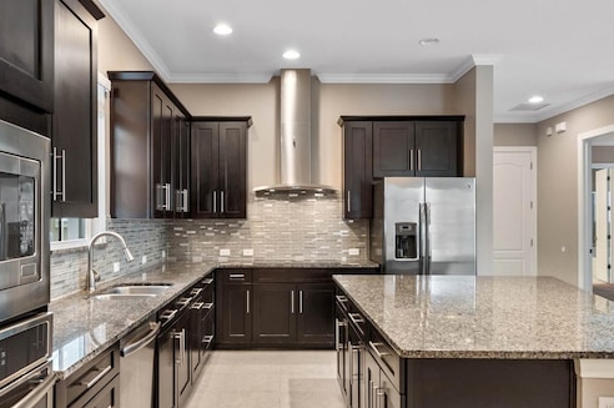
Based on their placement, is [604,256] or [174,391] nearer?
[174,391]

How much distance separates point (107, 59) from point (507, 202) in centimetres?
613

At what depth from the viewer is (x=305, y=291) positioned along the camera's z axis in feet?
14.3

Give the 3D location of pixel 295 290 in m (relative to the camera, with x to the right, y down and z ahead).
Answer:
(-0.13, 0.90, 4.34)

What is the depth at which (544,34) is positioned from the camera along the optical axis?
3.95m

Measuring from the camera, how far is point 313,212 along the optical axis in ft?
16.2

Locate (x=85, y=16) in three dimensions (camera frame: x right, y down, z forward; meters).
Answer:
(-1.11, -0.94, 2.06)

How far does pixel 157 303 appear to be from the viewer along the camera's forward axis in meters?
2.27

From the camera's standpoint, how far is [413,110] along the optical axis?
503cm

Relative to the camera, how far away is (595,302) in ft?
7.69

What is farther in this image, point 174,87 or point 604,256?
point 604,256

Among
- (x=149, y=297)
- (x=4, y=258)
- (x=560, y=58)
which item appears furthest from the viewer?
(x=560, y=58)

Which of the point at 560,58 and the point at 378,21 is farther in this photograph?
the point at 560,58

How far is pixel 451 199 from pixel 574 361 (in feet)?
9.30

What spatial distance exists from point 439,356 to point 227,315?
3.23 m

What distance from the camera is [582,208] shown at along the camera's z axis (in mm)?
6013

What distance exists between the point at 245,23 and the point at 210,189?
1.82 meters

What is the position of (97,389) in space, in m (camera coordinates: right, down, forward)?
(-0.81, 0.72, 1.55)

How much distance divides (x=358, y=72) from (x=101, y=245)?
333cm

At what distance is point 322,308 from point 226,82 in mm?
2802

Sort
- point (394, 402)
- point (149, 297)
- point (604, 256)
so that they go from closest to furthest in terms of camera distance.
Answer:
point (394, 402)
point (149, 297)
point (604, 256)

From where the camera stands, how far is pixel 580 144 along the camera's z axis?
6059mm

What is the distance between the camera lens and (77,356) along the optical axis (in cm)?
137
